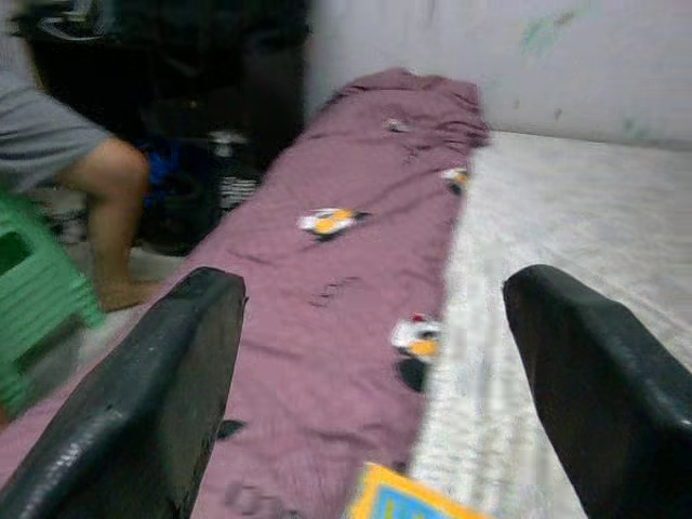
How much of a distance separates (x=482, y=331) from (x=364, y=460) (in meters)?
0.27

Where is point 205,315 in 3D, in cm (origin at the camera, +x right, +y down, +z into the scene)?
(-2.4, 1.0, 7.6)

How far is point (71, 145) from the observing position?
89.6cm

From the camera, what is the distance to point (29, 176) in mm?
878

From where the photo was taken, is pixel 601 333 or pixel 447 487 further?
pixel 447 487

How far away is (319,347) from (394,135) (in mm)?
691

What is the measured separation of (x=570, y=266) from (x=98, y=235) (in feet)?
3.22

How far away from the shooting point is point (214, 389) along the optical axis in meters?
0.08

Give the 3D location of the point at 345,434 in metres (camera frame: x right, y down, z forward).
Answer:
(-0.001, 0.183, 0.449)

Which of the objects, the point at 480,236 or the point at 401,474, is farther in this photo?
the point at 480,236

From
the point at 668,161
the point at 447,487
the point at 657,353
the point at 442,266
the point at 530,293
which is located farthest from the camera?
the point at 668,161

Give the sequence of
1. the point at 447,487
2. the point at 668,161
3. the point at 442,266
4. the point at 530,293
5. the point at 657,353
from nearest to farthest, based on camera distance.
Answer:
1. the point at 657,353
2. the point at 530,293
3. the point at 447,487
4. the point at 442,266
5. the point at 668,161

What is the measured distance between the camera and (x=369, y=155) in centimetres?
102.2

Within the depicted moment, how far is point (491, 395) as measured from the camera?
0.53 meters

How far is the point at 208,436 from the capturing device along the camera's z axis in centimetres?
8.0

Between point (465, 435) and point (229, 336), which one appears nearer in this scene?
point (229, 336)

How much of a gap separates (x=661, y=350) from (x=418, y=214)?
0.78m

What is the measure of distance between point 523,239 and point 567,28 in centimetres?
67.5

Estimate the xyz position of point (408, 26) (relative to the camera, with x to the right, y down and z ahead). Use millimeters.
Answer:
(172, -637, 1223)

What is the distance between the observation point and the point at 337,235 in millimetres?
782

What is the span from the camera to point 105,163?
922mm

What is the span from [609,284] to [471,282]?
0.22m

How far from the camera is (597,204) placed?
36.09 inches
